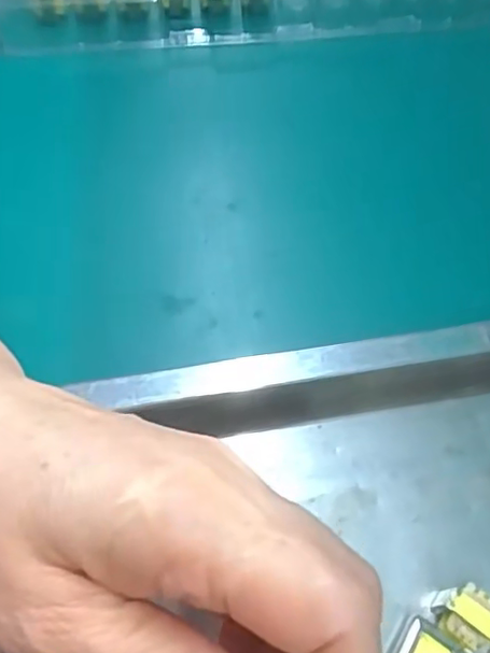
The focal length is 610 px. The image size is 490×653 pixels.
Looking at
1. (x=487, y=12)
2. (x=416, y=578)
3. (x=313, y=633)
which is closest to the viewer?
(x=313, y=633)

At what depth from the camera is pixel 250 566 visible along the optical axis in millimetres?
122

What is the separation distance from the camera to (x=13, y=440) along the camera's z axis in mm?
136

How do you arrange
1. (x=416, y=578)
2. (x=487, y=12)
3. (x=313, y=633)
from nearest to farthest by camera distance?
(x=313, y=633), (x=416, y=578), (x=487, y=12)

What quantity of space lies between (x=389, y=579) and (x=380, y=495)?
27 mm

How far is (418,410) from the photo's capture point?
0.226 m

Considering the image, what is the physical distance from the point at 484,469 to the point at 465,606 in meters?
0.051

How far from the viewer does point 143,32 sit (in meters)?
0.335

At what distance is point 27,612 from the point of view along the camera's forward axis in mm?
128

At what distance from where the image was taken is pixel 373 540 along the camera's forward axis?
0.209 m

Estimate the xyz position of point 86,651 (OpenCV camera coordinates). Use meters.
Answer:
(-0.031, 0.065, 0.128)

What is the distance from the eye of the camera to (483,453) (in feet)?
0.729

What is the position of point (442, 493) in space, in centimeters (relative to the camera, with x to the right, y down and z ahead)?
(7.1, 5.9, 21.7)

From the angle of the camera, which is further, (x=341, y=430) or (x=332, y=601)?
(x=341, y=430)

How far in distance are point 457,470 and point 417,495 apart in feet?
0.059

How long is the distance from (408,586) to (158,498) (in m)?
0.119

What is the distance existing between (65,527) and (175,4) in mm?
304

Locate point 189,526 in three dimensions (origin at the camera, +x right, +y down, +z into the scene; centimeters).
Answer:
(-1.1, 3.9, 12.2)

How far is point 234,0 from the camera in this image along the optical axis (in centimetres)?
33.0

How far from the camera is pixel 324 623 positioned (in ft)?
0.394

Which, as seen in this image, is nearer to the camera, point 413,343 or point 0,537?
point 0,537

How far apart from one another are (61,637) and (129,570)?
2.0cm

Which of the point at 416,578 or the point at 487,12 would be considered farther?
the point at 487,12
